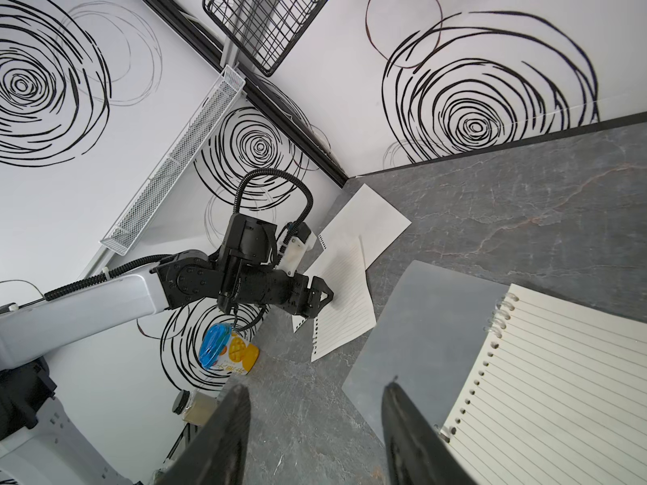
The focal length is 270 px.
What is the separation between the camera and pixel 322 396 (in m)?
0.414

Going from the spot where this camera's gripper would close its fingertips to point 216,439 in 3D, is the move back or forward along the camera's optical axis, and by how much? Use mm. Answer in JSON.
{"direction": "back", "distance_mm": 28}

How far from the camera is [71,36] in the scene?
55.2 cm

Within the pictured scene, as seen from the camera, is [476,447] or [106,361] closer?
[476,447]

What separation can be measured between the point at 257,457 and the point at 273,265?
11.80 inches

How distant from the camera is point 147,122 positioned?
62.2 centimetres

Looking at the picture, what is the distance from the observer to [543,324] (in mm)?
255

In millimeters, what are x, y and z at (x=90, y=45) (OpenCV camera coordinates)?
(-504, -397, 567)

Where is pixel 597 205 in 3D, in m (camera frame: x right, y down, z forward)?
(0.271, -0.034, 0.276)

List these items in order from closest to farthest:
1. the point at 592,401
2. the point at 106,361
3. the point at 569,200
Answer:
the point at 592,401, the point at 569,200, the point at 106,361

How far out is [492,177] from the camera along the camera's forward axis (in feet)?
1.298

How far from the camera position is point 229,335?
58.5 centimetres

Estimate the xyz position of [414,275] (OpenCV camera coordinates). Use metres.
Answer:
(0.134, 0.045, 0.406)

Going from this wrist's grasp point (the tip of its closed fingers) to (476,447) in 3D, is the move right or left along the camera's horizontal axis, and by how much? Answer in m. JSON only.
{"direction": "right", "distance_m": 0.137}

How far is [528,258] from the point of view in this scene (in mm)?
299

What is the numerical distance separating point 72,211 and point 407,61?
2.373 feet

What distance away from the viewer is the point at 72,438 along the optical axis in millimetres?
359

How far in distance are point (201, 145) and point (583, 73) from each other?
0.628 m

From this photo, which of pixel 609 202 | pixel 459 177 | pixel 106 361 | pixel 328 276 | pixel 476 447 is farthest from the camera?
pixel 106 361

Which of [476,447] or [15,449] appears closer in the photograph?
[476,447]

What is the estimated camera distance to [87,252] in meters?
0.588

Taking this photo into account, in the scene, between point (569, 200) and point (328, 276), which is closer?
point (569, 200)

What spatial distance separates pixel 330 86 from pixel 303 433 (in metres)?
0.612

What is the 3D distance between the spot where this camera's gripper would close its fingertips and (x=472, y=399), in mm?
240

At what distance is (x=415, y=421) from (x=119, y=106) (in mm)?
788

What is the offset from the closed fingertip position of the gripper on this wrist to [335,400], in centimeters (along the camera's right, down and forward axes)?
(1.8, 16.1, 29.6)

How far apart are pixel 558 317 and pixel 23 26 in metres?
0.970
